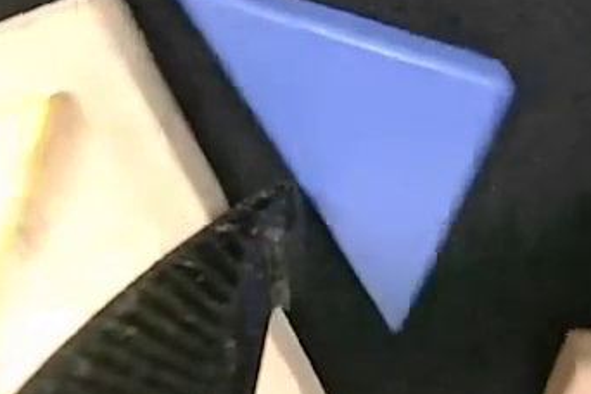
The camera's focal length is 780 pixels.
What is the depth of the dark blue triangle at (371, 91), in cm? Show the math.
Physical size: about 3.1 cm
Edges: (279, 152), (447, 43)
Apparent size = sqrt((447 - 279)^2 + (152 - 43)^2) = 200 px
Depth = focal length * physical size / apparent size = 780 * 3.1 / 200 = 12.1 cm
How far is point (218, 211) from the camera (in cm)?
12.8
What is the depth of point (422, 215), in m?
0.123
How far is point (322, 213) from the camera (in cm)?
12.6
